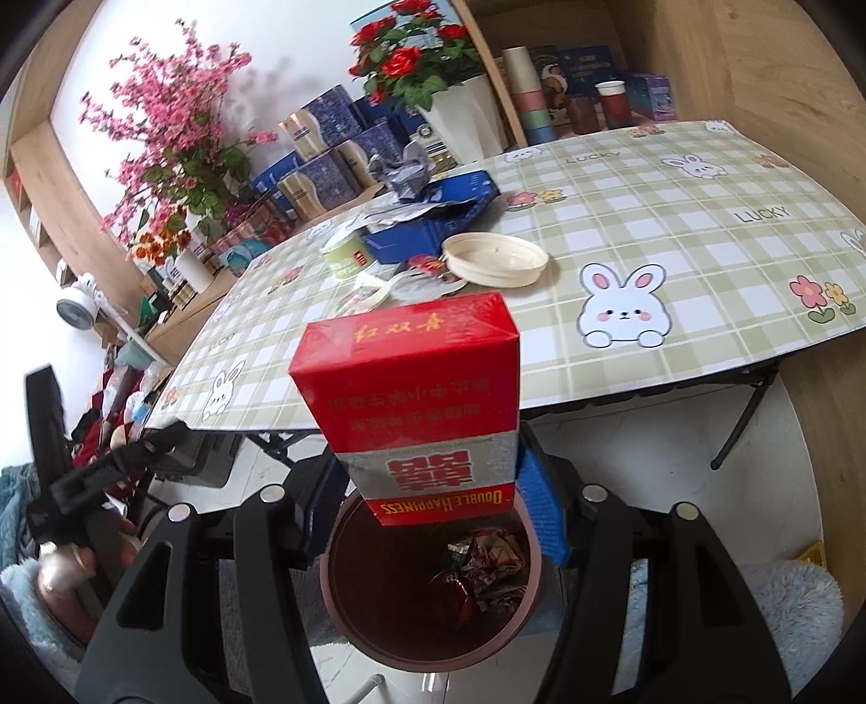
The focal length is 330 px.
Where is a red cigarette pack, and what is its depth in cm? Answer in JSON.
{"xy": [417, 401], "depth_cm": 8.2}
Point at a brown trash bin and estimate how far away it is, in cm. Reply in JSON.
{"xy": [347, 612], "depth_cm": 28.3}
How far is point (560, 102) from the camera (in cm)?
62.7
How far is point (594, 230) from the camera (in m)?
0.291
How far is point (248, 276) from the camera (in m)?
0.731
